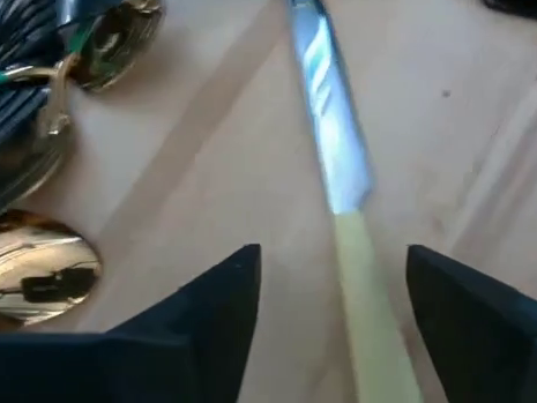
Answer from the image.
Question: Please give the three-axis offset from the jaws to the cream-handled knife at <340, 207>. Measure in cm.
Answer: Right 0.7 cm, up 0.8 cm, forward 2.5 cm.

